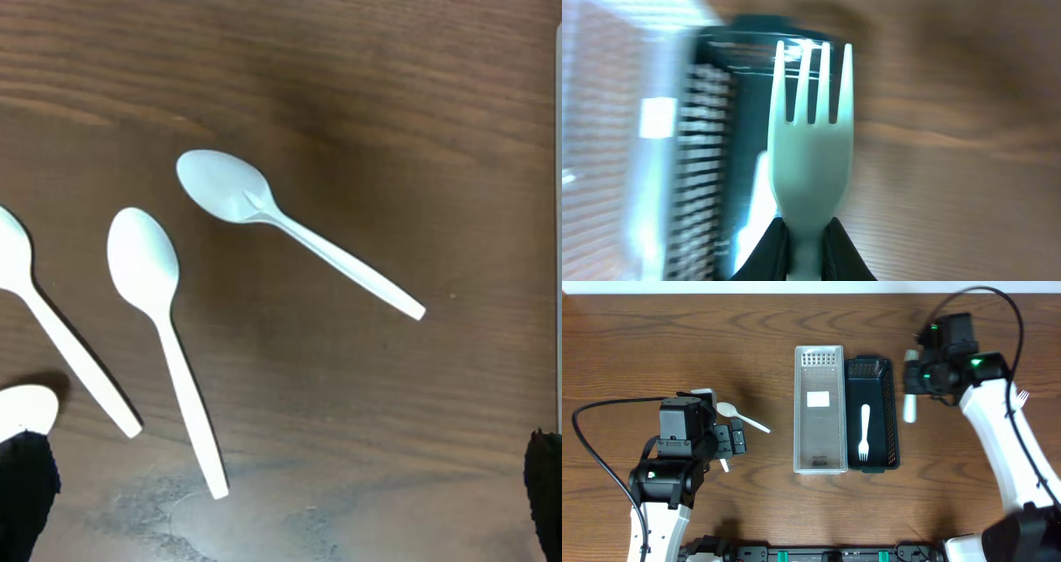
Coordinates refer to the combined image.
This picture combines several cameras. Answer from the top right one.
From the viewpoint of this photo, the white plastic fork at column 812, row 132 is 0.08 m away.
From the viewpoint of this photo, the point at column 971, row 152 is 0.26 m away.
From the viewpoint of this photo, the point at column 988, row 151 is 0.26 m away.
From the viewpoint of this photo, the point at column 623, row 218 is 0.31 m away.
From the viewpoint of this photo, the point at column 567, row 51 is 0.31 m away.
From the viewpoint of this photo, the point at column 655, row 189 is 0.31 m away.
